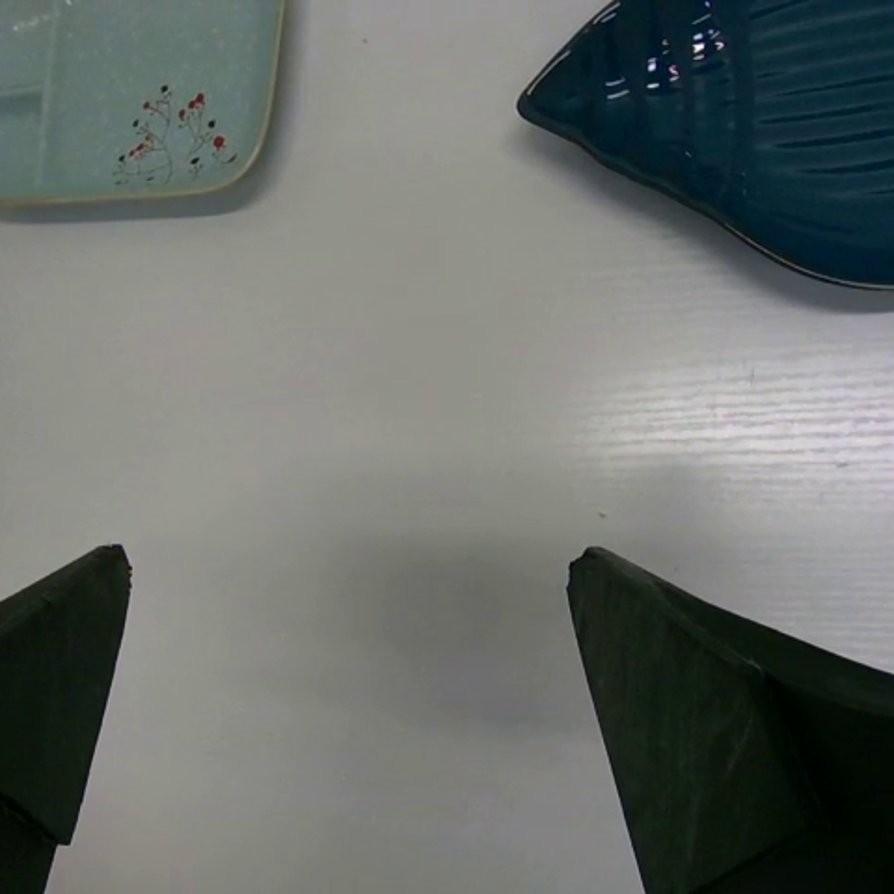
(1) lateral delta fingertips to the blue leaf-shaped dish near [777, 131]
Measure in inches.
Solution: right: 5.8
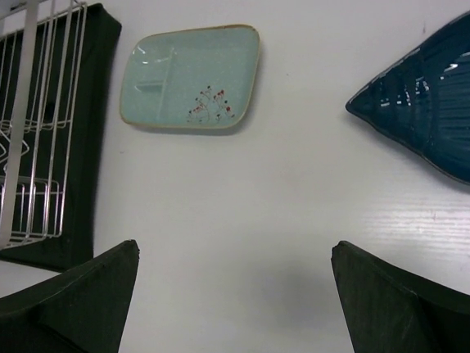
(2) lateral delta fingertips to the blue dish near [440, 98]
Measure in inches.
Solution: right: 7.3
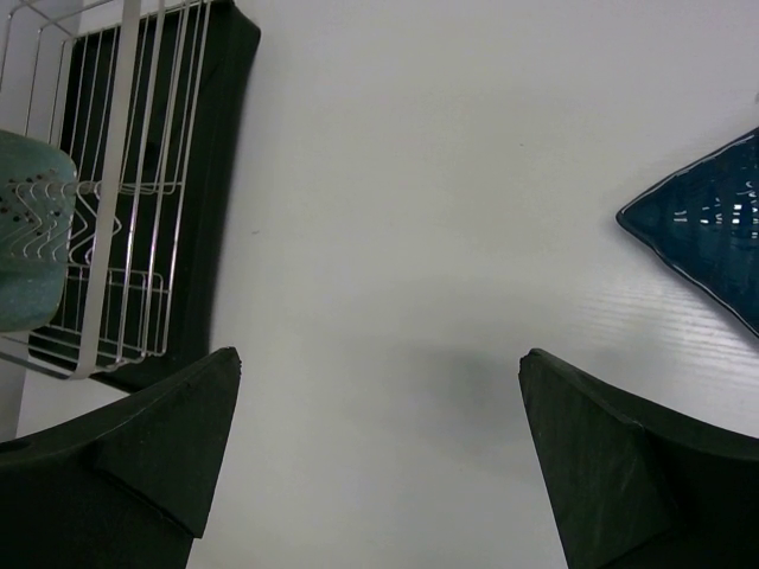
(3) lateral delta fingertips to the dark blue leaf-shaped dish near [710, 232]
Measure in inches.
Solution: right: 7.7
